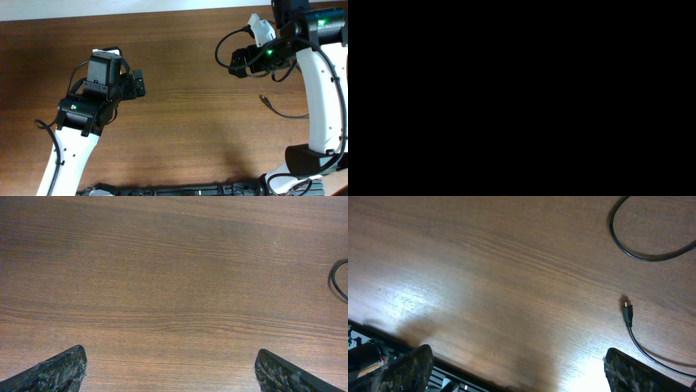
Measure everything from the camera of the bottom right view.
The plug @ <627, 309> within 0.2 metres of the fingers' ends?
No
